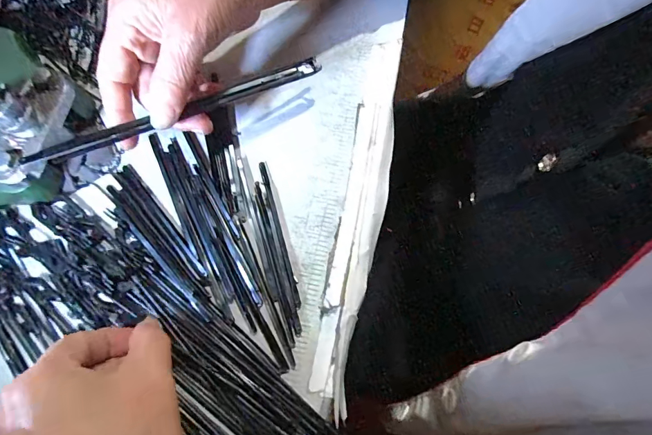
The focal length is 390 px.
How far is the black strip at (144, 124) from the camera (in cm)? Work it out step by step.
Opposite edges: (19, 164), (321, 65)
True size ≈ 20.0 cm
Size in the image = √((321 - 19)² + (164 - 65)²) = 318 px
Distance from the camera = focal length × true size / size in the image = 390 × 20.0 / 318 = 24.5 cm
